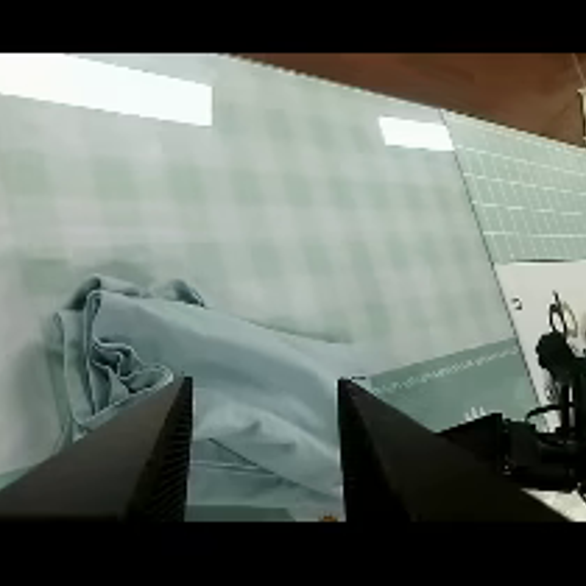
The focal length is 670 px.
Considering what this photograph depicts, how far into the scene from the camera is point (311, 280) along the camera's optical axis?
2.289 ft

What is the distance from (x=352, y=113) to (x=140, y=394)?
0.52m

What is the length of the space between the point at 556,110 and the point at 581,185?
3247 mm

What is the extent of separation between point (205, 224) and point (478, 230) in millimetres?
535

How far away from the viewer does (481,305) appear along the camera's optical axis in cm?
94.1

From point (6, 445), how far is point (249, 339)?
239mm

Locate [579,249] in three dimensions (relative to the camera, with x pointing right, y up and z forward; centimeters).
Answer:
(54.2, 8.2, 128.6)

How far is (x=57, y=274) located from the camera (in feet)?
1.62

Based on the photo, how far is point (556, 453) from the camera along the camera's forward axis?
0.57 m

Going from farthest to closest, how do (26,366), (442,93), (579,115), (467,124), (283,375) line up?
(579,115), (442,93), (467,124), (283,375), (26,366)

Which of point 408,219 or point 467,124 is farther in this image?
point 467,124

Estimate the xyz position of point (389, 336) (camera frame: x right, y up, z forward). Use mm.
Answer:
(109, -49, 762)

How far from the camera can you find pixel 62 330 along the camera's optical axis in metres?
0.48

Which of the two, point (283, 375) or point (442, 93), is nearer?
point (283, 375)

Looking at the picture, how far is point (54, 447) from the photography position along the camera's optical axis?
0.45 meters

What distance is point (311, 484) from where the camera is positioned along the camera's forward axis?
1.979 ft

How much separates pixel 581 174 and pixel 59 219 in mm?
1250

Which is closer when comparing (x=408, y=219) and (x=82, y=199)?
(x=82, y=199)

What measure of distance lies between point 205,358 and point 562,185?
1021 millimetres

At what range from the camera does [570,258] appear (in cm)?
124.3

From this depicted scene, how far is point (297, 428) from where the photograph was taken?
61.4 centimetres

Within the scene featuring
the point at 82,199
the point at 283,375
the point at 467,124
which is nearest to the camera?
the point at 82,199

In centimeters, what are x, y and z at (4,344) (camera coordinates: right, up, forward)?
(-19.5, -3.5, 44.7)
